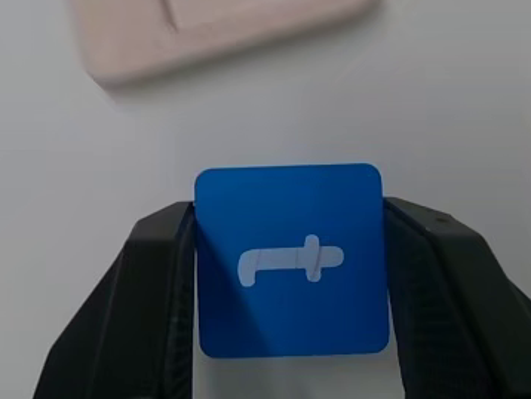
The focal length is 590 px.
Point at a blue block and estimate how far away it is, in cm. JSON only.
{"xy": [289, 238], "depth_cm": 9.5}
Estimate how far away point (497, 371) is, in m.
0.060
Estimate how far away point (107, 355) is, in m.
0.063
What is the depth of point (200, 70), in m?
0.121
